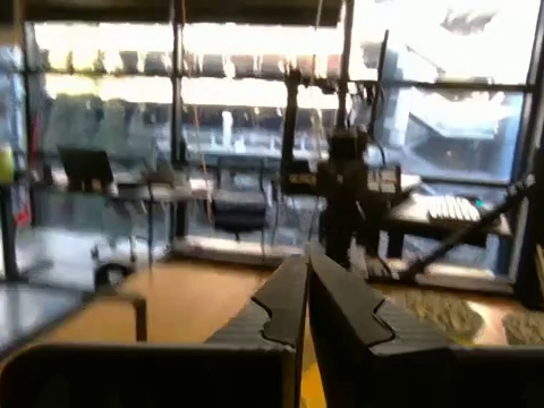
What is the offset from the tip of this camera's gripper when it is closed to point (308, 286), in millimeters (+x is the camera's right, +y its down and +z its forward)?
(0, -1, -23)

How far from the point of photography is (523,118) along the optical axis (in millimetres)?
2855

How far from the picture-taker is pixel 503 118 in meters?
2.870

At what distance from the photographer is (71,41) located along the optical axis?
325.9 centimetres

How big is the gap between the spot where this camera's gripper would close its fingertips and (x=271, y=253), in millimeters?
770

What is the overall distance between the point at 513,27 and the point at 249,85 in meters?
2.066

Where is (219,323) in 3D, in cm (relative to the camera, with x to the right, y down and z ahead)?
(-7.9, 18.0, 54.7)

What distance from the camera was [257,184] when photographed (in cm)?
325.7

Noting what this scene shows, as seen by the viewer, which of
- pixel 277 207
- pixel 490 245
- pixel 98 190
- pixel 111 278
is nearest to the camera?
pixel 111 278

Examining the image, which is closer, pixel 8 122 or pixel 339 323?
pixel 339 323

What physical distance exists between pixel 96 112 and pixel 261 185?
166.4 cm

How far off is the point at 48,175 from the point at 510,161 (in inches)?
132.99

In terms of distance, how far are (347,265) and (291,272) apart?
70.2 centimetres

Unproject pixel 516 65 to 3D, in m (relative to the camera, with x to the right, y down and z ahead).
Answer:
(1.856, -1.056, 2.794)

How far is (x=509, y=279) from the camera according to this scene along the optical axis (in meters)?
0.758

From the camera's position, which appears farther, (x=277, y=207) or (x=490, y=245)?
(x=277, y=207)

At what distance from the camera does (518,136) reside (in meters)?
2.875

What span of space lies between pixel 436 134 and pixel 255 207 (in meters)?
1.575

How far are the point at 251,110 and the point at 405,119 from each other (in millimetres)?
1283

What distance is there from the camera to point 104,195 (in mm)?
2043

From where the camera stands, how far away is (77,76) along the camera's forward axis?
10.867 feet

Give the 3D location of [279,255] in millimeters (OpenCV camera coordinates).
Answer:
(16, 120, 854)

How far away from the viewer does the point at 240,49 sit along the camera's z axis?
310.2cm

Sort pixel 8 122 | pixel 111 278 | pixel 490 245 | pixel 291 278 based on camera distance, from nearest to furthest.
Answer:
pixel 291 278 < pixel 111 278 < pixel 490 245 < pixel 8 122

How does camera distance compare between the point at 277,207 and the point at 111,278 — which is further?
the point at 277,207

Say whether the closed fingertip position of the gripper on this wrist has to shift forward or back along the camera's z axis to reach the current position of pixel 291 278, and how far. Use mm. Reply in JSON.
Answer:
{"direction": "back", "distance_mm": 24}

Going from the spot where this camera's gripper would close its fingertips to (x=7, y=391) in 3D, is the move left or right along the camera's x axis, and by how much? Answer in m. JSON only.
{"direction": "left", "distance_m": 0.034}
